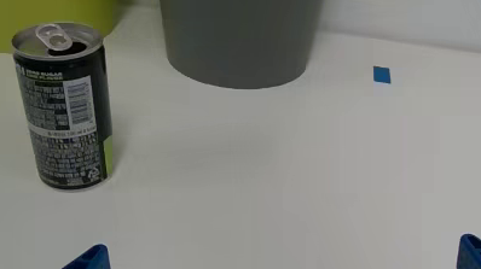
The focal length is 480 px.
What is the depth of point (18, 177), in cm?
32.9
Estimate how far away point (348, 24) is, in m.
0.616
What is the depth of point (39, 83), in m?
0.274
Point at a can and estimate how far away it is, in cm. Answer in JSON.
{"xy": [63, 80], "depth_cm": 27.6}
